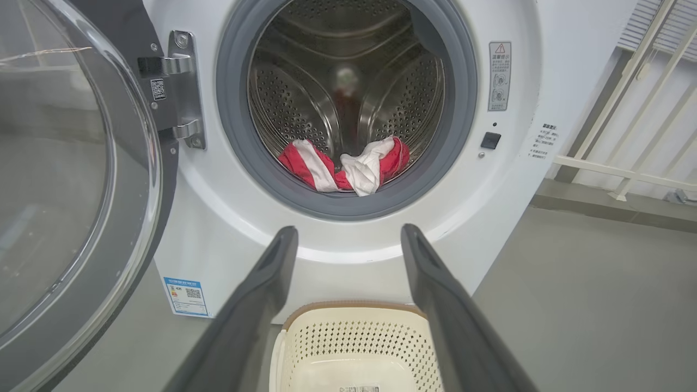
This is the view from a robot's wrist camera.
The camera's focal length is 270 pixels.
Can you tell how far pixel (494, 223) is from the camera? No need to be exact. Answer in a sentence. From the viewpoint of this photo, pixel (494, 223) is 42 centimeters away.
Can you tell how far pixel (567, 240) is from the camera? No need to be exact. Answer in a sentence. From the viewpoint of this photo, pixel (567, 240) is 104 centimeters away.
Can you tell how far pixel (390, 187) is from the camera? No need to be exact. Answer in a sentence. From the viewpoint of this photo, pixel (390, 187) is 44 centimeters away.
